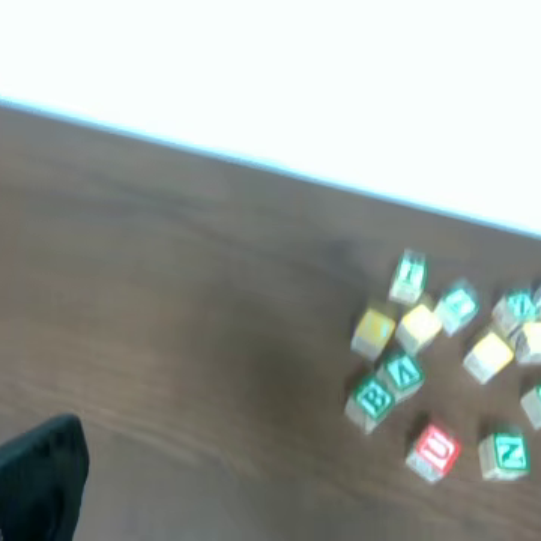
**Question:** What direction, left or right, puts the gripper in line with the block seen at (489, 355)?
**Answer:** Right.

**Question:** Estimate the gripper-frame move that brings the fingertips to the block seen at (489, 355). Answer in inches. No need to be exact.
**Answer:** 6 in right, 8 in down, 12 in forward.

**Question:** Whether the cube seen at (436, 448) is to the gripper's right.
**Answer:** Yep.

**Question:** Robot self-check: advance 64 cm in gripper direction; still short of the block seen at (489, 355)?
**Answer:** Nope.

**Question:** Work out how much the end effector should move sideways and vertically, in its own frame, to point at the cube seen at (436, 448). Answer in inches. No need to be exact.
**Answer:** 4 in right, 9 in down.

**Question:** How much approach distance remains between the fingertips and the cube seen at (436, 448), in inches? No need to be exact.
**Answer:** ~9 in.

